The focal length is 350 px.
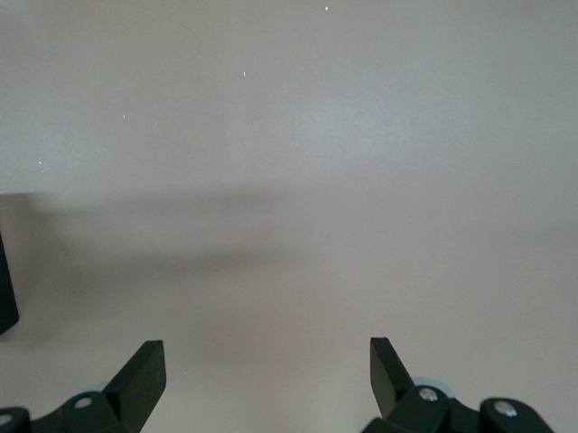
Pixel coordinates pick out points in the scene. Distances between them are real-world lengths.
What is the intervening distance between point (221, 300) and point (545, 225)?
551mm

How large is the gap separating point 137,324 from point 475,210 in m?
0.600

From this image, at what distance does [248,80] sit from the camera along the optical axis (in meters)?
0.532

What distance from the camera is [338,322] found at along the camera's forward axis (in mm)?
599

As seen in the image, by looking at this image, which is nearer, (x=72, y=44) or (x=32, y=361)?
(x=72, y=44)

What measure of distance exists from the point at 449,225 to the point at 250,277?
33.8 centimetres

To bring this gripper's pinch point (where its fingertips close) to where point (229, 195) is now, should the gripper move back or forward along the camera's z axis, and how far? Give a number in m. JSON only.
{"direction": "forward", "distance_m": 0.399}

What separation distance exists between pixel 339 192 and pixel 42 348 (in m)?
0.585

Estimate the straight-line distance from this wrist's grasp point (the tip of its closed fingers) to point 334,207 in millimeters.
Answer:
416

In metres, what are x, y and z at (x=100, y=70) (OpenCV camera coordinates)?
(-0.292, -0.226, 0.531)

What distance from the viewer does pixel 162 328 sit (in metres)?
0.603

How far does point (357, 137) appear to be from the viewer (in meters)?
0.546

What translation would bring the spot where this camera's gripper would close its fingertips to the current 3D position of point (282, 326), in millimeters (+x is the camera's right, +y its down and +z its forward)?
(-5, 127, 437)

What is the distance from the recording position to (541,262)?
57.8 cm

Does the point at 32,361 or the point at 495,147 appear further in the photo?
the point at 32,361

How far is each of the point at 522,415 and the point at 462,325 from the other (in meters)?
0.573

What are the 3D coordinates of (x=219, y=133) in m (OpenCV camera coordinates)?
(-0.112, -0.133, 0.546)

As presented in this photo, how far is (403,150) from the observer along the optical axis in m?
0.549

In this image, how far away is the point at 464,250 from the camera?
0.575 m

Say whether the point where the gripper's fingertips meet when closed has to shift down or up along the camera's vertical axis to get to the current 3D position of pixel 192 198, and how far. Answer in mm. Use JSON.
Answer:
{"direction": "up", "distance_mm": 90}

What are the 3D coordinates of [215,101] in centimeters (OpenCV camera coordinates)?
(-11.7, -18.0, 53.8)

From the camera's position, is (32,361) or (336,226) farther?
(32,361)

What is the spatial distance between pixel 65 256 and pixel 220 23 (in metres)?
0.454

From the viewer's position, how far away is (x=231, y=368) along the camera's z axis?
61.5 cm

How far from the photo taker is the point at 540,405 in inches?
24.53
